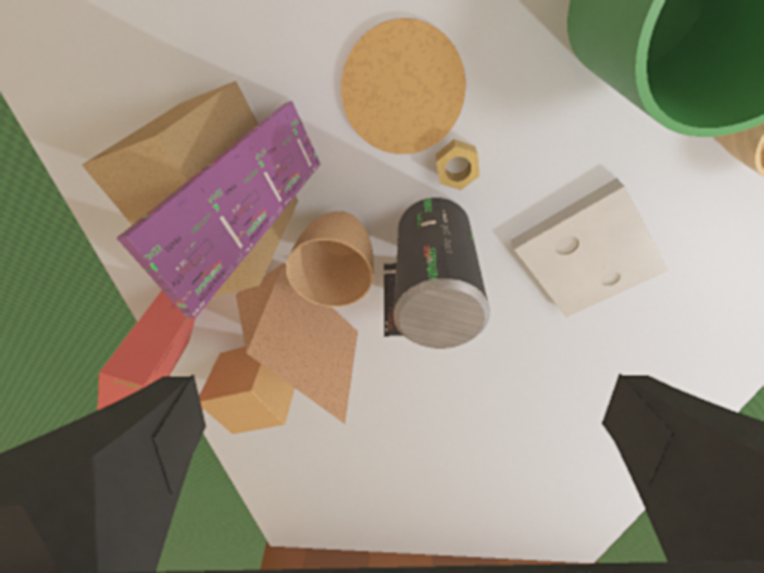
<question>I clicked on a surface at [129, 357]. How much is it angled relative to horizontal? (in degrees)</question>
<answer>90°.</answer>
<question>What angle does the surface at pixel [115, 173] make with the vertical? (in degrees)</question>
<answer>90°.</answer>
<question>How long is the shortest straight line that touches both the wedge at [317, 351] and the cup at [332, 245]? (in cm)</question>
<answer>3.6 centimeters.</answer>
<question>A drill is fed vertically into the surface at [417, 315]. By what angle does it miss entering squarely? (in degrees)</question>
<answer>0°.</answer>
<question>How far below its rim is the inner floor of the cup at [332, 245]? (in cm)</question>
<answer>6.1 centimeters.</answer>
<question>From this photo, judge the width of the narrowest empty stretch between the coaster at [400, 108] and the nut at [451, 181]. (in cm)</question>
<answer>0.7 centimeters.</answer>
